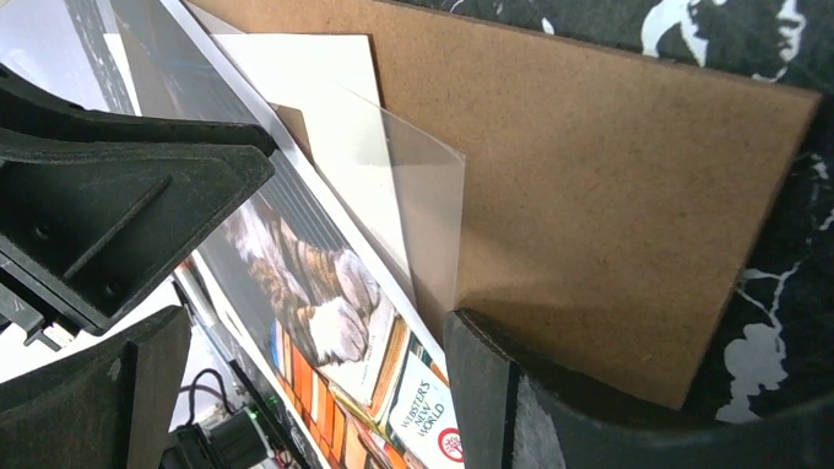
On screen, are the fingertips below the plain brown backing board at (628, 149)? Yes.
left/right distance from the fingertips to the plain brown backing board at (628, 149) 54 millimeters right.
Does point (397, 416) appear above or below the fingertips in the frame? Below.
